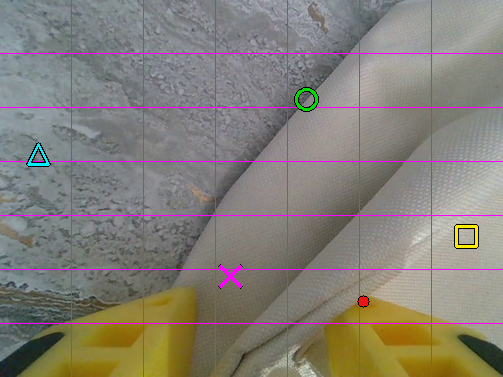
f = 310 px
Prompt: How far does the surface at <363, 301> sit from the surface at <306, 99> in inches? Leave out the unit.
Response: 2.7

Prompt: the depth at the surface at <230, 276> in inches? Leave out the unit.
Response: 3.6

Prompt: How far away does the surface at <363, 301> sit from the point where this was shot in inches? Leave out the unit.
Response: 3.1

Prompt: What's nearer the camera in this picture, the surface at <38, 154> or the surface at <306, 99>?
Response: surface at <38, 154>

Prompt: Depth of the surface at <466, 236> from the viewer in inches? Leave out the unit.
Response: 4.6

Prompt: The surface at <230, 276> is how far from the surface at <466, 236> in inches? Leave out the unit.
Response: 3.6

